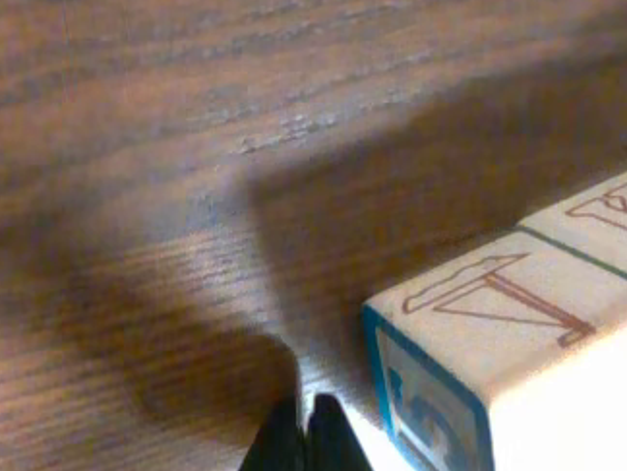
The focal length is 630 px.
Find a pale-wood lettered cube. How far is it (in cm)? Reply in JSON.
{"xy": [492, 318], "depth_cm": 8.4}
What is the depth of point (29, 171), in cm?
7.2
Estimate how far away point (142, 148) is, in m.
0.076
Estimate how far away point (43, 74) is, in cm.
6.9
